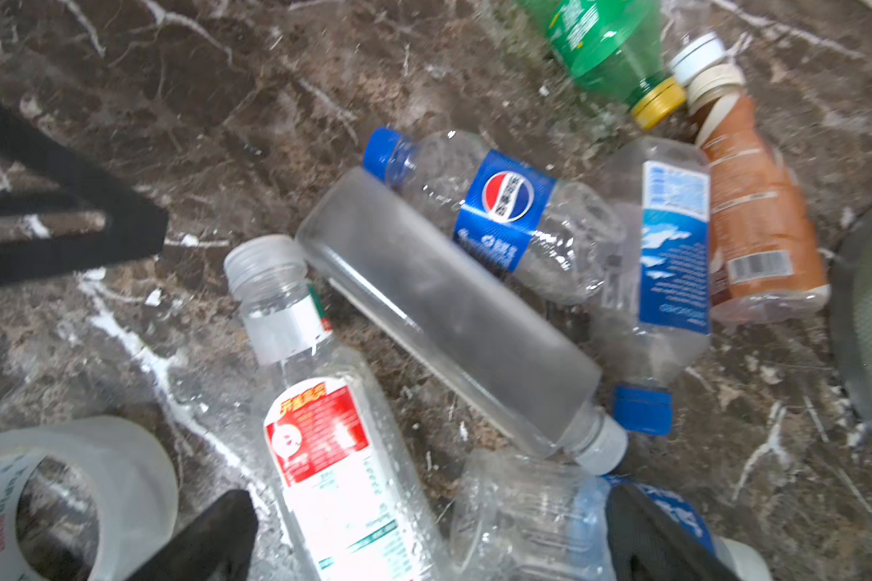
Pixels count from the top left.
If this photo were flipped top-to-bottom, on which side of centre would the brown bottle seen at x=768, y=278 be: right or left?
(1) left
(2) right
2
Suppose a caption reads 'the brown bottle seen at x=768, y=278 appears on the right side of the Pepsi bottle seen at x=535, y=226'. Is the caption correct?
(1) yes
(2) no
1
